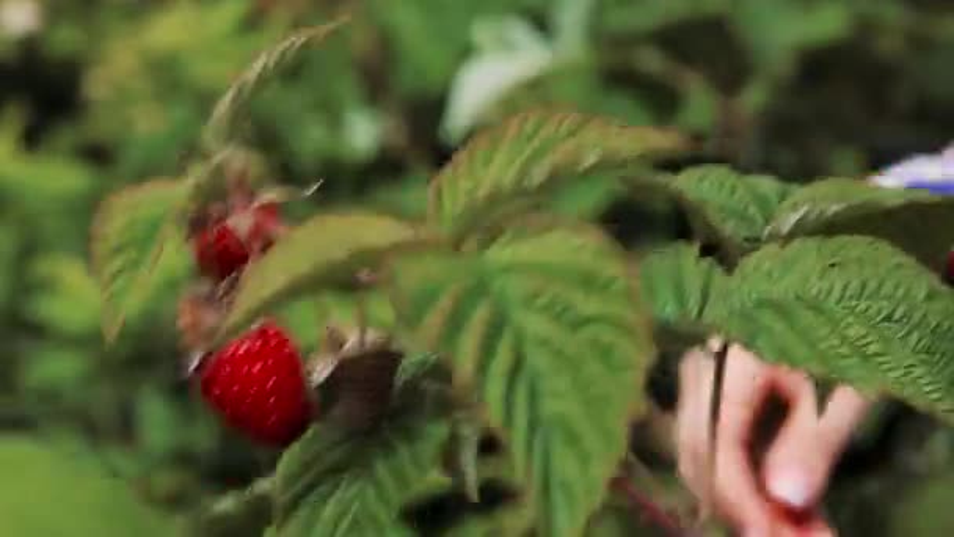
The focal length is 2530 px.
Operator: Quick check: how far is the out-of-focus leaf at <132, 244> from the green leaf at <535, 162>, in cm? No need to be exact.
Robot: 9 centimeters
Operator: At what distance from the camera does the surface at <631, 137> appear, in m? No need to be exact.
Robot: 0.48 meters
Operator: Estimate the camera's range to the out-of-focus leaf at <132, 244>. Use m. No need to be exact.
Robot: 0.52 meters
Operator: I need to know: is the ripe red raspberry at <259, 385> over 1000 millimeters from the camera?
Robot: no
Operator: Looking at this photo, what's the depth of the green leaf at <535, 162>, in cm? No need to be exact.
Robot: 48 centimeters
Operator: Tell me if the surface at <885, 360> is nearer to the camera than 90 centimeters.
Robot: yes
